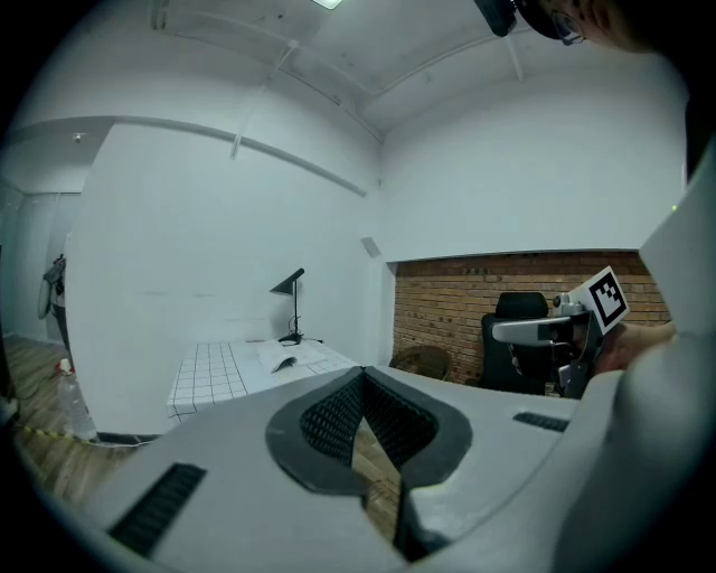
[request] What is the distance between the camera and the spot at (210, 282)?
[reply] Roughly 32.9 in.
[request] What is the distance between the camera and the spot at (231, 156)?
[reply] Roughly 32.7 in.
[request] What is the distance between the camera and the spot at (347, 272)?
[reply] Roughly 61.3 in.
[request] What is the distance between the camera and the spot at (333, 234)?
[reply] Roughly 57.2 in.
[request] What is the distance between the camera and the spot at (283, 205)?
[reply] Roughly 44.7 in.
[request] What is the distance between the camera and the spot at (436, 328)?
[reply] Roughly 55.5 in.
